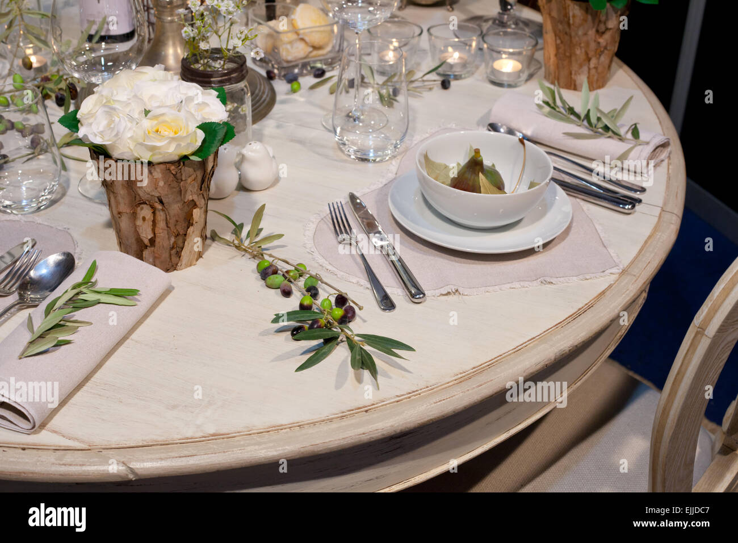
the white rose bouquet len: 16.2 centimeters
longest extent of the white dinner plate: 19.1 centimeters
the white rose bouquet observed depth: 97.0 centimeters
